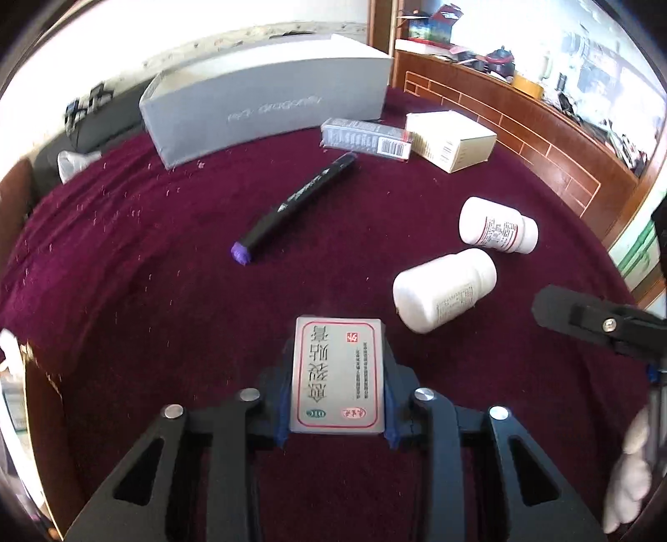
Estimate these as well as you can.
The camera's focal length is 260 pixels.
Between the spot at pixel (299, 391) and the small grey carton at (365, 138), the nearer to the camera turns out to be the spot at pixel (299, 391).
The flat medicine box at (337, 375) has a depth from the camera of 9 centimetres.
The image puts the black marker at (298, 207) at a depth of 18 centimetres.
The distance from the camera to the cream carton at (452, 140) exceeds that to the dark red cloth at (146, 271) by 5 centimetres.
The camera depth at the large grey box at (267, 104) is 22 centimetres.
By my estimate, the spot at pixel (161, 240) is 17 centimetres from the camera.
